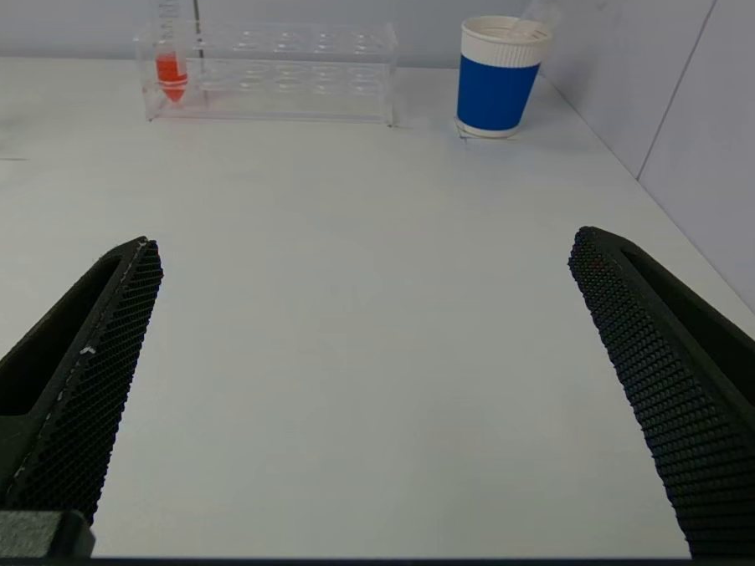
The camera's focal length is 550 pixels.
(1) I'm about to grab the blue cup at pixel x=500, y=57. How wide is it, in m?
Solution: 0.063 m
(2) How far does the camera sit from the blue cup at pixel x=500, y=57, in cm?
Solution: 45.3 cm
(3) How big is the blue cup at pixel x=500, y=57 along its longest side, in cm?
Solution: 11.1 cm
